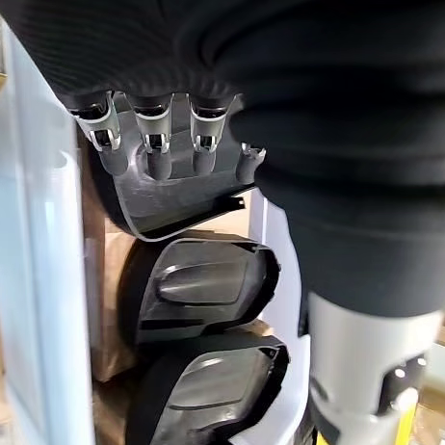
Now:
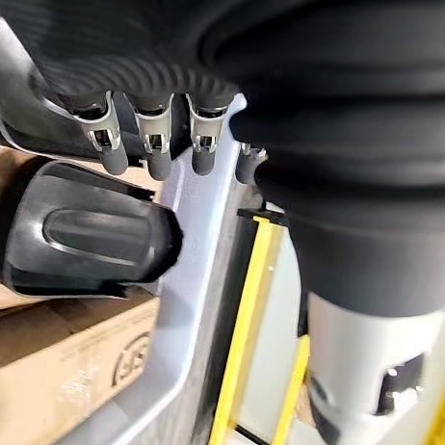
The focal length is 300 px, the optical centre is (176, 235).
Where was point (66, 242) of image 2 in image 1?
[179, 298]
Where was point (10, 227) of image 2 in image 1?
[137, 298]
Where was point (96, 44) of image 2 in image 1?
on the gripper
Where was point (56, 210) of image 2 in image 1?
[168, 271]
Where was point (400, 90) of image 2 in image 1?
on the gripper
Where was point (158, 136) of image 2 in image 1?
on the gripper
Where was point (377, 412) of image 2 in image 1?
on the gripper
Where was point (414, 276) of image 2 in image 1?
on the gripper
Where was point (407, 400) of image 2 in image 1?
on the gripper
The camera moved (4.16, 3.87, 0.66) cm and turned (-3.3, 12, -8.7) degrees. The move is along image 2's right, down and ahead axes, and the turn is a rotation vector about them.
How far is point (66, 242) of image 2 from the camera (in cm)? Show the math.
Match in image 1: (179, 298)
Lens distortion: small
Corrected for the turn = (179, 298) rotated by (3.3, -12, 8.7) degrees = (107, 276)
Shift in x = 107 − 66 = 41 px
Pixels from centre = 107 − 176 = -69 px
Depth = (focal length × move right − pixels from centre × move ahead) ÷ shift = (300 × 4.16 − (-69) × 0.66) ÷ 41 = (1248 − (-45.54)) ÷ 41 = 1293.54 ÷ 41 = 31.5 cm
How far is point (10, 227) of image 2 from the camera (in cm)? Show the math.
Match in image 1: (137, 298)
Lens distortion: small
Corrected for the turn = (137, 298) rotated by (3.3, -12, 8.7) degrees = (63, 271)
Shift in x = 63 − 10 = 53 px
Pixels from centre = 63 − 176 = -113 px
Depth = (focal length × move right − pixels from centre × move ahead) ÷ shift = (300 × 4.16 − (-113) × 0.66) ÷ 53 = (1248 − (-74.58)) ÷ 53 = 1322.58 ÷ 53 = 25.0 cm
